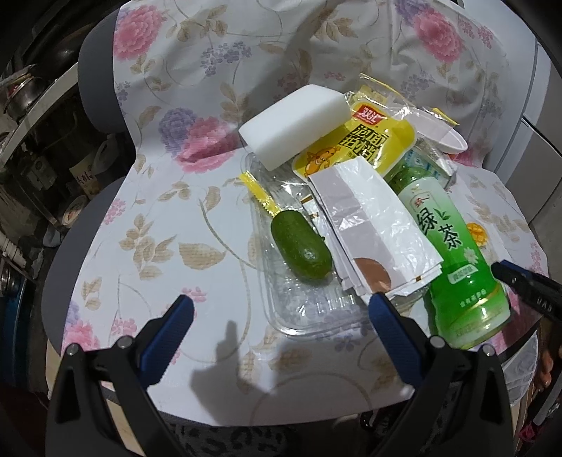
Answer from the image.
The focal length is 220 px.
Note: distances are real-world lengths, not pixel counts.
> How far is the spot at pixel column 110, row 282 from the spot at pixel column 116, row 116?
Somewhere around 29.8 centimetres.
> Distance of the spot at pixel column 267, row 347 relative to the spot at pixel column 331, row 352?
4.9 centimetres or so.
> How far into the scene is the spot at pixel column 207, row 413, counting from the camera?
The depth is 12.1 centimetres.
